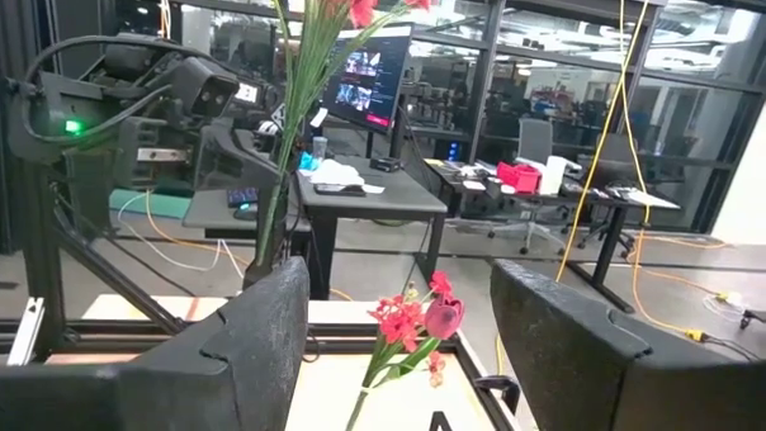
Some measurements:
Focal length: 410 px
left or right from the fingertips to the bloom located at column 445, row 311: Right
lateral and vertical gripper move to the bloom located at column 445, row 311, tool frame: Right 67 millimeters; down 194 millimeters
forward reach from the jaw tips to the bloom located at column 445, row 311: 258 millimeters
